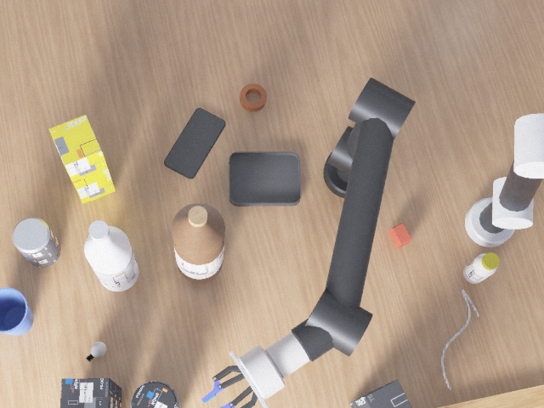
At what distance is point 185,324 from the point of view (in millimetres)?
1565

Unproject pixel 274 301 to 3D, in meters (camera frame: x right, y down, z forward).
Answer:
(0.006, 0.184, 1.590)

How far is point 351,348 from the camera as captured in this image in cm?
132.5

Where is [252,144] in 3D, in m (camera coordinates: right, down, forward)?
(-0.040, -0.118, 1.680)

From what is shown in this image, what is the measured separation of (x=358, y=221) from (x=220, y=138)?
0.430 m

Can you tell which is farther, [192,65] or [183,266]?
[192,65]

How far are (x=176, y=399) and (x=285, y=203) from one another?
445mm

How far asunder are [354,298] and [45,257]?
573 millimetres

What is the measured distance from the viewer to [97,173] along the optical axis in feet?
4.942

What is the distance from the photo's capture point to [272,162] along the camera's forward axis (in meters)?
1.669

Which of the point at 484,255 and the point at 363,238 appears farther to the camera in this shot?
the point at 484,255

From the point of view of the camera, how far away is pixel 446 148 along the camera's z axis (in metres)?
1.708

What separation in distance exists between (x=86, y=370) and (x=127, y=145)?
441 millimetres

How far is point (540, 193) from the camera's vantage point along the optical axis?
5.558 ft

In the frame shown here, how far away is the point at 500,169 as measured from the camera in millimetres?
1703

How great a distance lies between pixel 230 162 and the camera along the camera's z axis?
1.662 meters

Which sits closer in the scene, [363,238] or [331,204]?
[363,238]
